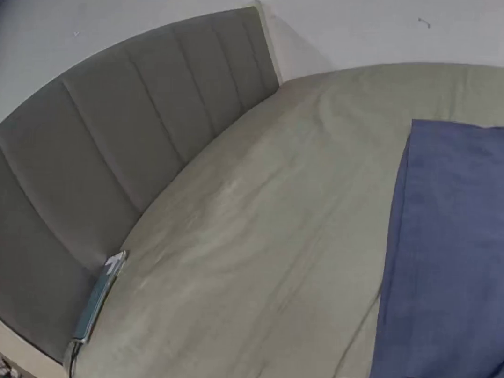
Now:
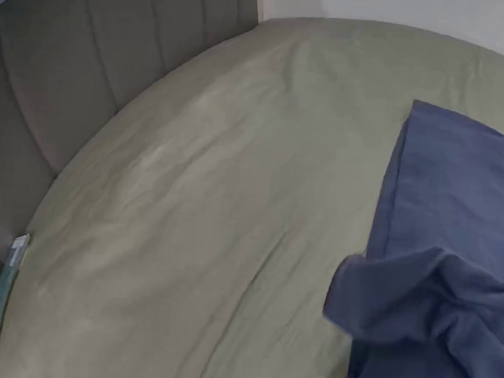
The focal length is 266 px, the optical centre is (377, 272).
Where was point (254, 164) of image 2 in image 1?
[311, 179]
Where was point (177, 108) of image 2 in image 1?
[239, 155]
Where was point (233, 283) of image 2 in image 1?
[309, 240]
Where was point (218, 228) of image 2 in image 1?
[294, 215]
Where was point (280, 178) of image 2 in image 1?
[330, 183]
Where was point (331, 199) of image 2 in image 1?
[365, 189]
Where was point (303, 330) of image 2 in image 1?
[356, 256]
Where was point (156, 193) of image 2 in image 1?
[242, 206]
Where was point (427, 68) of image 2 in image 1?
[423, 93]
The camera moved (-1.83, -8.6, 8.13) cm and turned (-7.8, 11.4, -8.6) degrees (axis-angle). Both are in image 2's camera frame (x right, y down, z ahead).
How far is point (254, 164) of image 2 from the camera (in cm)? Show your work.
In image 1: (311, 179)
Lens distortion: too large to triangulate
Depth ≈ 20.5 cm
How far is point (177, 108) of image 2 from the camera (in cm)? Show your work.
In image 1: (239, 155)
Lens distortion: too large to triangulate
Depth ≈ 24.8 cm
